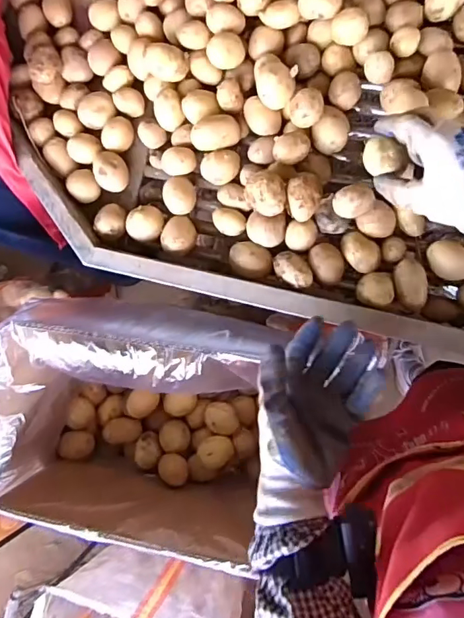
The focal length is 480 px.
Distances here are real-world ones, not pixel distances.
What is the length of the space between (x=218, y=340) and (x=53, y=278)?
2.370 feet

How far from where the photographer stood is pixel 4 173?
1.965 ft

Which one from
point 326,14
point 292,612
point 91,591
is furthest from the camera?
point 91,591

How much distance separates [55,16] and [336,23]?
37.4 cm

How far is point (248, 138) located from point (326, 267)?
19.3cm

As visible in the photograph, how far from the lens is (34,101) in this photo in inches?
24.38

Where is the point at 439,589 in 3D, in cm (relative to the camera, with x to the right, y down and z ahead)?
(13.0, 17.5, 31.6)

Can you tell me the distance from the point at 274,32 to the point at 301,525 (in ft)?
1.721

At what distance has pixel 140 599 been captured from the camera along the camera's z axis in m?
0.763

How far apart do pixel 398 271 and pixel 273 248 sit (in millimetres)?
145

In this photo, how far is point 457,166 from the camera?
0.385 meters

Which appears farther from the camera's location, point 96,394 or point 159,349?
point 96,394

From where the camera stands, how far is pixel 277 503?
1.417ft

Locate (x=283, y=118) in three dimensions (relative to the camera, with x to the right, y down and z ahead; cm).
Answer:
(6.2, -23.0, 55.9)

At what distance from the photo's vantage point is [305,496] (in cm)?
43.2

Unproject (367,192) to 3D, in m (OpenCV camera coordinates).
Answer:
(0.146, -0.128, 0.509)

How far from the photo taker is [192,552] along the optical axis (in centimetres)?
58.3

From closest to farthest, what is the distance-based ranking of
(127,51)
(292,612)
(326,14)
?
(292,612) → (326,14) → (127,51)

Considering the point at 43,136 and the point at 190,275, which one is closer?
the point at 190,275

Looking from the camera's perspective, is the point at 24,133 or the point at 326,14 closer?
the point at 326,14

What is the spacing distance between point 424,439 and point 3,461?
55.1cm

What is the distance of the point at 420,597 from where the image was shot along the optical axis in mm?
318

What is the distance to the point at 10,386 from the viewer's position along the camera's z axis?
62.1 cm
